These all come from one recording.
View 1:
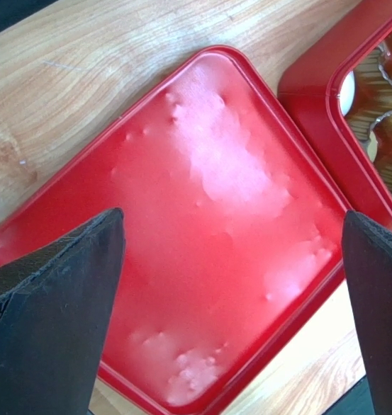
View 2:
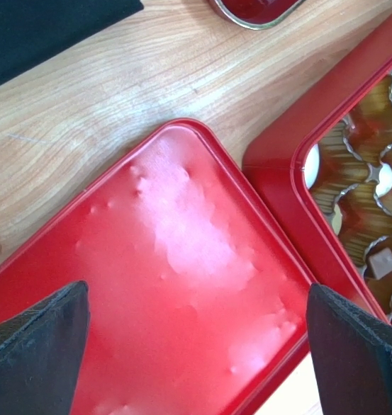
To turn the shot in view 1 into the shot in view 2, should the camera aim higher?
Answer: yes
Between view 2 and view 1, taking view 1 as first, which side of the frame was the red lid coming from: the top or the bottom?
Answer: the top
